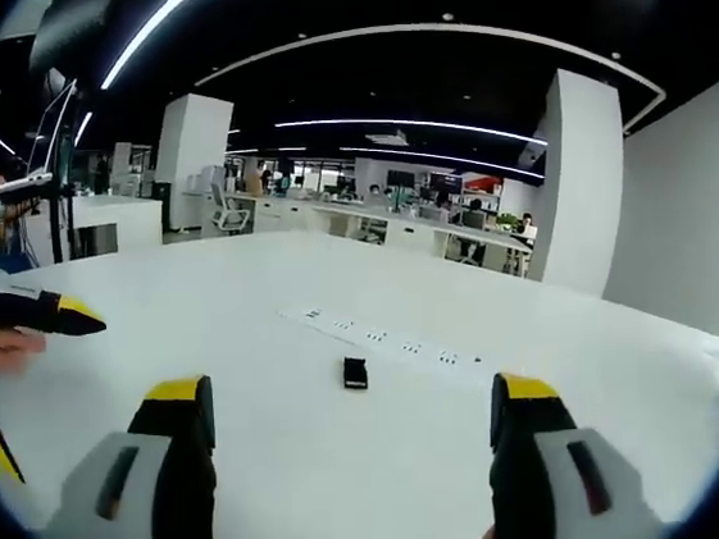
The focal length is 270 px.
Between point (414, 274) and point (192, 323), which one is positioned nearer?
point (192, 323)

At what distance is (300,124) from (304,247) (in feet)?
15.913

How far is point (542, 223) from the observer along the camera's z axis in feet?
6.886

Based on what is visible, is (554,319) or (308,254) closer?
(554,319)

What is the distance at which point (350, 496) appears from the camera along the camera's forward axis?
121 mm

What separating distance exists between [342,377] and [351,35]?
3.187 metres

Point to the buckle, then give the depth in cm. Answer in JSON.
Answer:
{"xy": [355, 373], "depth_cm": 23.2}

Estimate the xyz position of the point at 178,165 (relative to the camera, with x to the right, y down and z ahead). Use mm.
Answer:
(-2976, -1719, 3523)

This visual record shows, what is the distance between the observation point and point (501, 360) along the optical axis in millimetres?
277

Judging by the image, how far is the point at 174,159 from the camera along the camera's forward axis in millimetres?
3495

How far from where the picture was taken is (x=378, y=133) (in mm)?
4689

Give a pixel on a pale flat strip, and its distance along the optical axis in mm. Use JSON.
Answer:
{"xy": [385, 336], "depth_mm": 319}

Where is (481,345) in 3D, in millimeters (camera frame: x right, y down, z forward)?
(155, 96, 312)

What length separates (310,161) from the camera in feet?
15.846

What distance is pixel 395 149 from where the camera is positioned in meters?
4.726

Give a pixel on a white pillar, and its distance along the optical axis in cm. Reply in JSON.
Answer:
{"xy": [577, 182], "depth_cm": 167.6}

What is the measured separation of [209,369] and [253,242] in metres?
0.542

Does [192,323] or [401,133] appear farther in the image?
[401,133]

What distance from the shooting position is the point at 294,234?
2.892ft

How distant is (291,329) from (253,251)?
36.4cm
